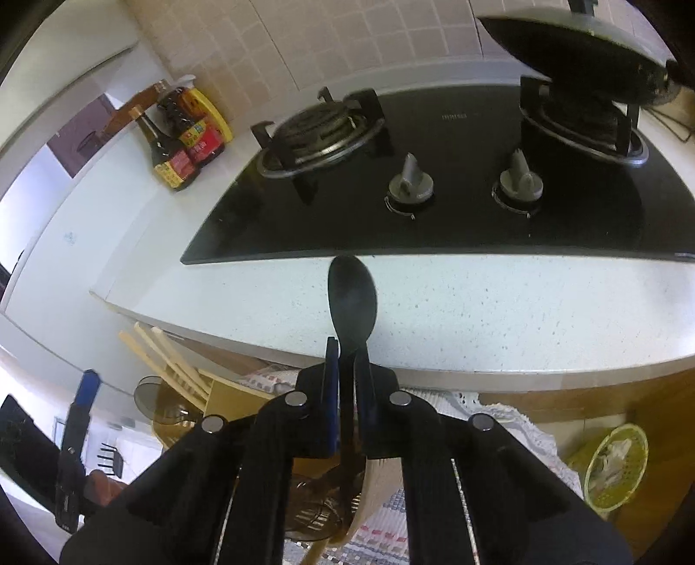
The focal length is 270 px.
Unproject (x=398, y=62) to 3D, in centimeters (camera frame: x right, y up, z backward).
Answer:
(11.3, 48.7, -43.2)

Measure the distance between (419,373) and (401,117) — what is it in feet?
1.18

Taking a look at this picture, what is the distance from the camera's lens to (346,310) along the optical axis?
0.13 meters

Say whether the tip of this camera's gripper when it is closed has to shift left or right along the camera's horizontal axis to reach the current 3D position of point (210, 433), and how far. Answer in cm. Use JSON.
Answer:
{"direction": "left", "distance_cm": 4.2}

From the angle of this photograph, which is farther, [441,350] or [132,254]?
[132,254]

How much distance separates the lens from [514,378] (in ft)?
0.43

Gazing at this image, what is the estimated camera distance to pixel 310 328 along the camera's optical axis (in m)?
0.20

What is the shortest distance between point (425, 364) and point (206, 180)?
59.5 cm

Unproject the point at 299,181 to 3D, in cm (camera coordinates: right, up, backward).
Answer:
(-6.1, 13.0, -32.4)

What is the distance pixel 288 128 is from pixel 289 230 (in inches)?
8.52

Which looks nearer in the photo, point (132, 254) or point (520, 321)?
point (520, 321)

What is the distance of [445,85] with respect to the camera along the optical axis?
1.279 ft

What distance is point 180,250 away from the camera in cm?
36.5

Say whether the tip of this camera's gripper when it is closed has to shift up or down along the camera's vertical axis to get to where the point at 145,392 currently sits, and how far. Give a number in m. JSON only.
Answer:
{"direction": "down", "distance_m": 0.051}

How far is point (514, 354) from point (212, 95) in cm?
88.4

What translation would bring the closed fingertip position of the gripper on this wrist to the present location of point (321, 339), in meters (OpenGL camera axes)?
(-0.019, -0.004, -0.060)

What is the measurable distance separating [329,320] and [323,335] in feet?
0.04

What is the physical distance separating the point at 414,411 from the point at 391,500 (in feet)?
0.66

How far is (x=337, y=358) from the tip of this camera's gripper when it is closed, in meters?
0.02

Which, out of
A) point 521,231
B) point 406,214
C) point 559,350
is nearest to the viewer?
point 559,350

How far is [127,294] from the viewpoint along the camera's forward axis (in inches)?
14.88

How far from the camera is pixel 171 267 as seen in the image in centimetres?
34.5

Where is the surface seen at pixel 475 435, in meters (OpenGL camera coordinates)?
(0.038, -0.045, -0.063)

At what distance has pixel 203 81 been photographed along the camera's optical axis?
1.703ft

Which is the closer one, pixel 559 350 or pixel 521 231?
pixel 559 350

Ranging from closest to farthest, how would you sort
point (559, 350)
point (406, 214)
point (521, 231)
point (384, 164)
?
point (559, 350) → point (521, 231) → point (406, 214) → point (384, 164)

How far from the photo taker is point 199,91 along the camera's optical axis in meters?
0.55
